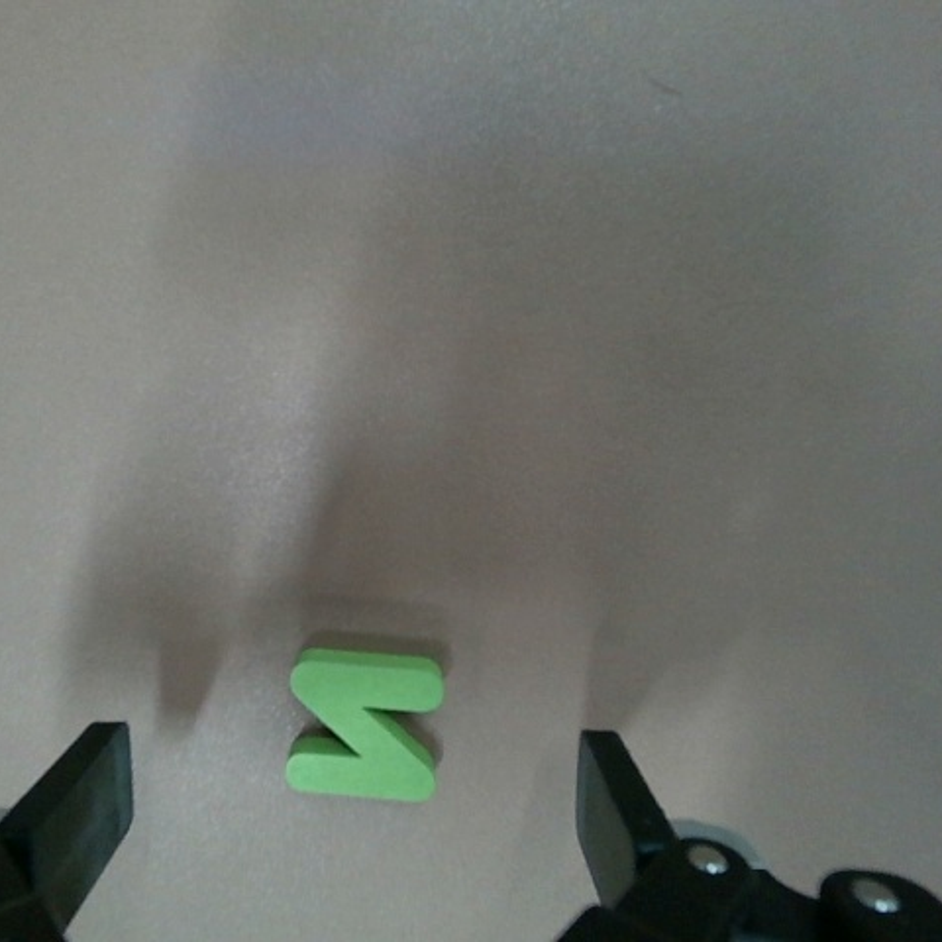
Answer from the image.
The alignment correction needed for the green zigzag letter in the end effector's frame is 0 cm right and 1 cm up.
